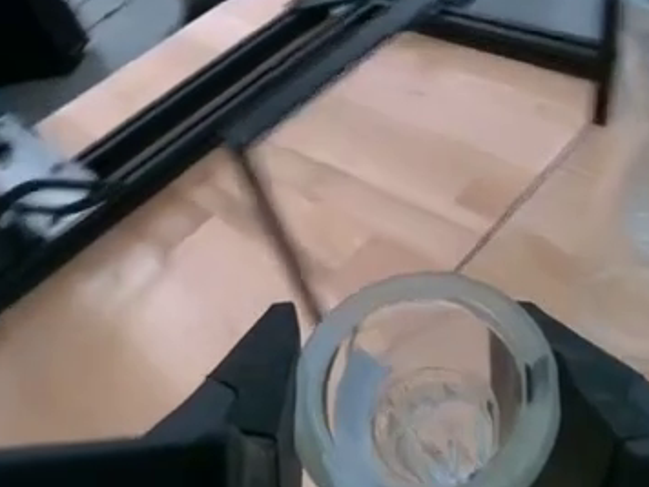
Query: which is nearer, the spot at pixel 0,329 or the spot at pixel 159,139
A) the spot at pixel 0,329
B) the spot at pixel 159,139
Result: A
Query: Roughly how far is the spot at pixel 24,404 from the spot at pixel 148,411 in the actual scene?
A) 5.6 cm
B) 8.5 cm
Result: B
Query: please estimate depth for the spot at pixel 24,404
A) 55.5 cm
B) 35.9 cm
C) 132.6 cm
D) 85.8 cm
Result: B
